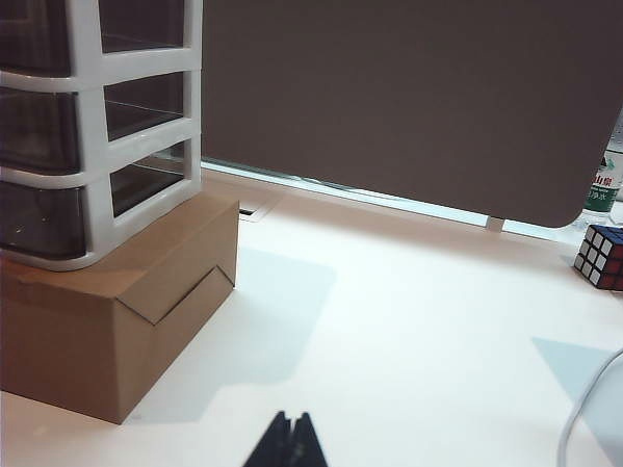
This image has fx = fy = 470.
<question>Is the brown cardboard box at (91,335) sitting left or right of the fingertips?
Options: right | left</question>
<answer>left</answer>
<question>Along the gripper's forward direction, how far do the fingertips have left to the brown cardboard box?
Options: 13.2cm | 4.1cm | 7.4cm | 23.7cm</question>
<answer>13.2cm</answer>
